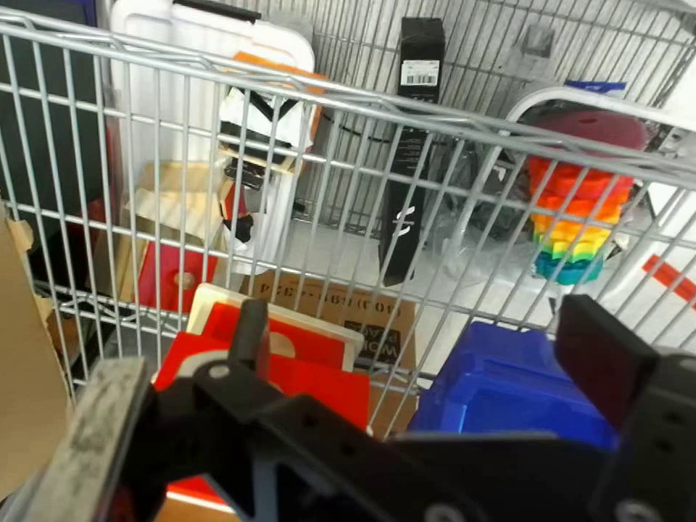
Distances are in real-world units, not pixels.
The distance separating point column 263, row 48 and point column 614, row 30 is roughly 55.9 centimeters.
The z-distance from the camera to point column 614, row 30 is 86.7 centimeters.
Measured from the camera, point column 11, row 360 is 47.6 centimeters away.
